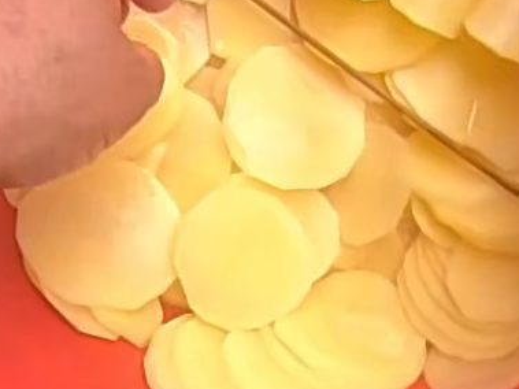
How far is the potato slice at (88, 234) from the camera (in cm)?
36.8
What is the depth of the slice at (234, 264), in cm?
37.4
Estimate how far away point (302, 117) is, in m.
0.376
